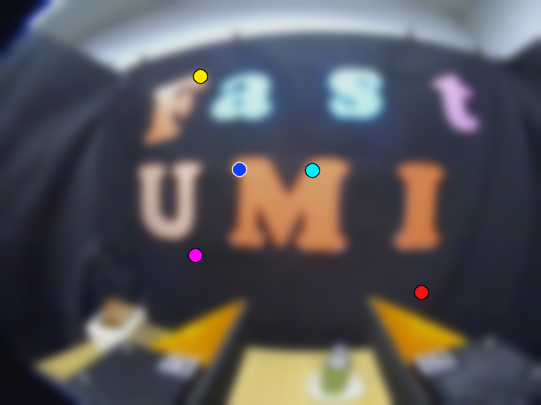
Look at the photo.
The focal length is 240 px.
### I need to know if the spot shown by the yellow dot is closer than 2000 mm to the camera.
Yes.

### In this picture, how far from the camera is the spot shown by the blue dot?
774 mm.

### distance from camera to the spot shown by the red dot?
629 mm.

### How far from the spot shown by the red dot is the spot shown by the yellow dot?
1247 mm.

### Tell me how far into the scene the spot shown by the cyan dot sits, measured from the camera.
718 mm.

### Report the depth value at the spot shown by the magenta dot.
808 mm.

